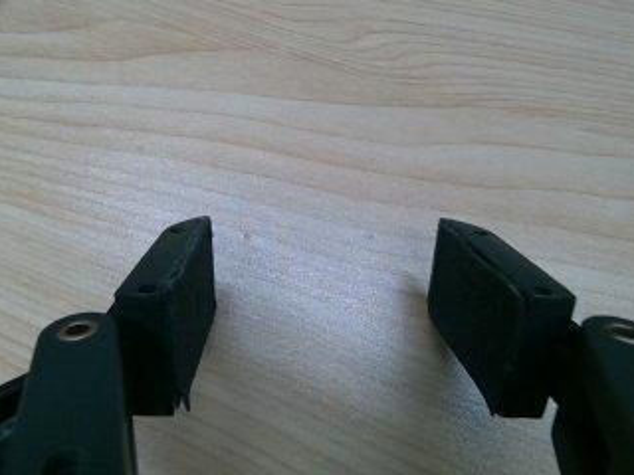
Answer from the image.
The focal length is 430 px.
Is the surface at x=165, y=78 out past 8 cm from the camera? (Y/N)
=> Y
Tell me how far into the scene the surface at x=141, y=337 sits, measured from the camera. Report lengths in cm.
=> 6.5 cm
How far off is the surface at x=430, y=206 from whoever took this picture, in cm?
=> 12.4 cm
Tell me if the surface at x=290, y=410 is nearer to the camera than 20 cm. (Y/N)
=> Y
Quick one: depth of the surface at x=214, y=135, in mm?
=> 132 mm
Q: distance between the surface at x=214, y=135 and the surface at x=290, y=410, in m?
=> 0.084 m
